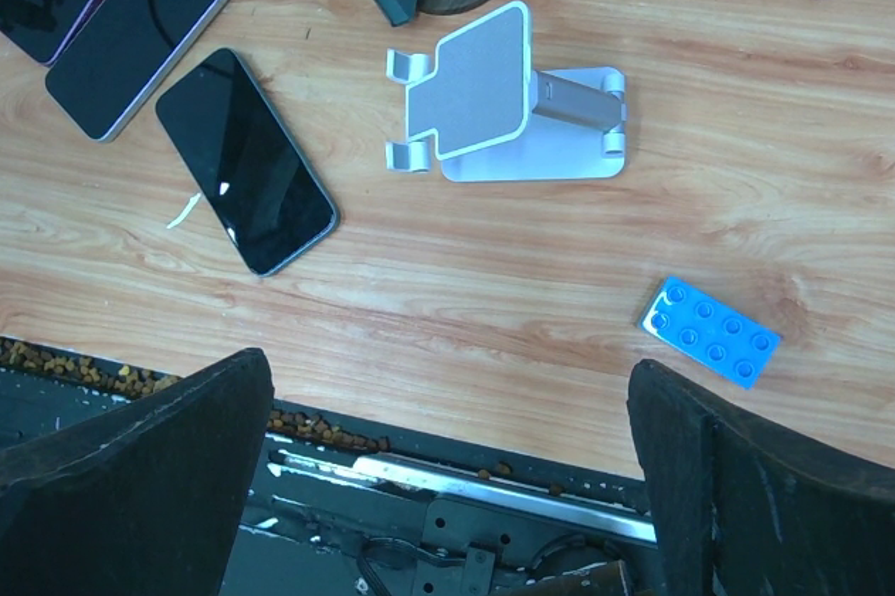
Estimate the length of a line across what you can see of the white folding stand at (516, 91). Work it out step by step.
Real size ≈ 12.3 cm
Edges: (406, 91), (624, 91)
Apparent size = 624 - 406 = 218 px
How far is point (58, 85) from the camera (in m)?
0.426
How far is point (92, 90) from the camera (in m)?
0.420
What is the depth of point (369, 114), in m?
0.392
